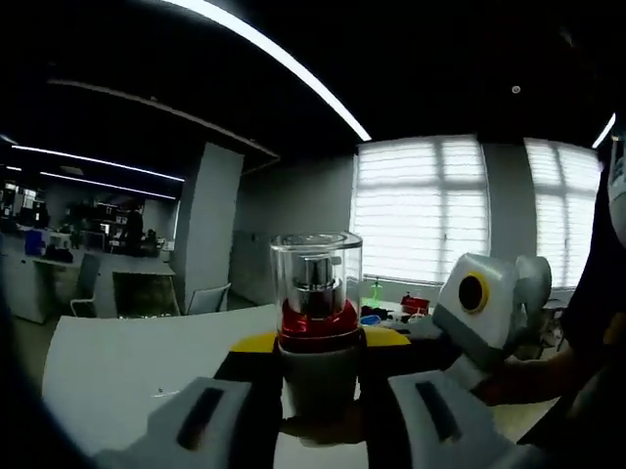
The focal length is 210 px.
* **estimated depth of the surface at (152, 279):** 278.7 centimeters
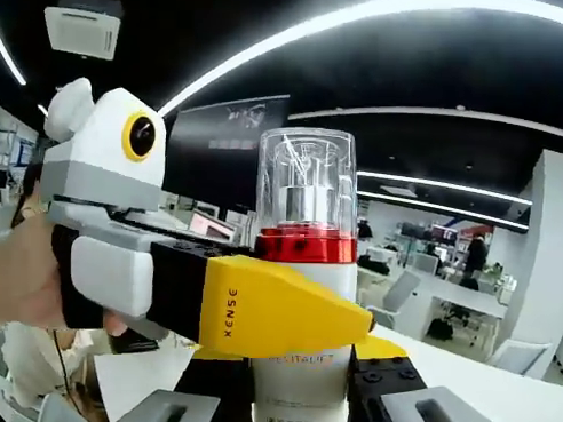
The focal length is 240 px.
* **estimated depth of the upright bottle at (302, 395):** 6.9 centimeters
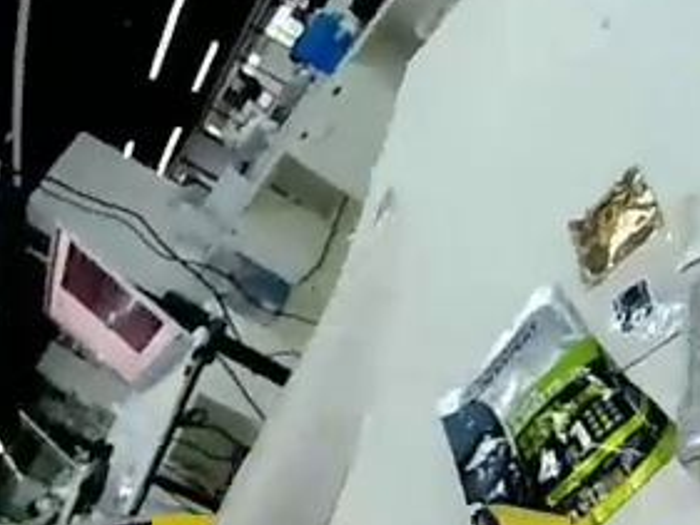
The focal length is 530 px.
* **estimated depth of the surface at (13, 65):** 294.4 centimeters
